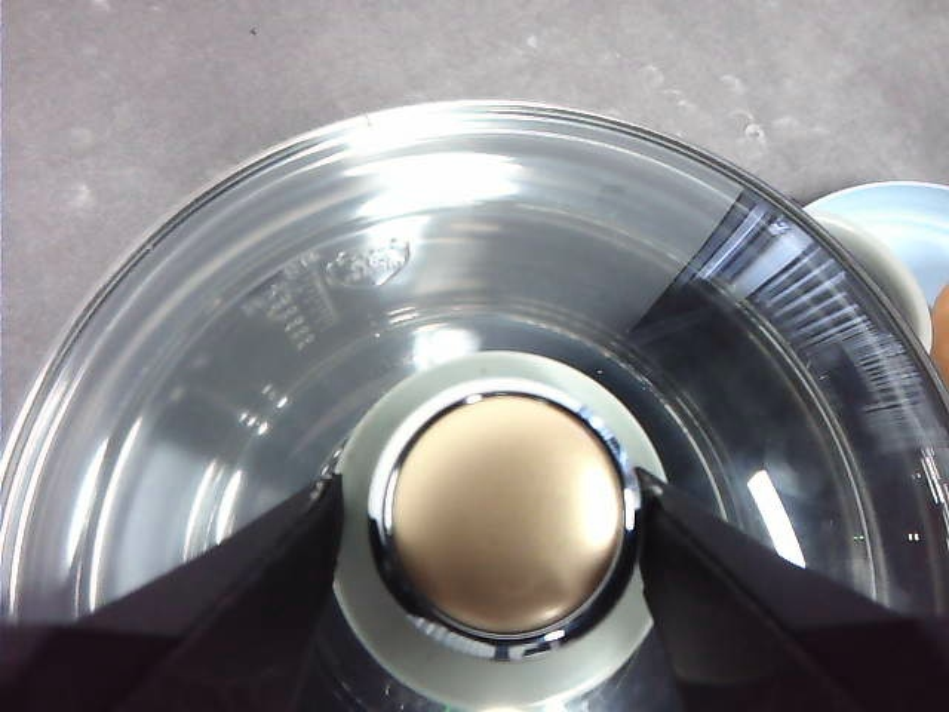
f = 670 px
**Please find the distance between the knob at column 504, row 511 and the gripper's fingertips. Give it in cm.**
The Euclidean distance from the gripper fingertips to the knob at column 504, row 511 is 1.9 centimetres.

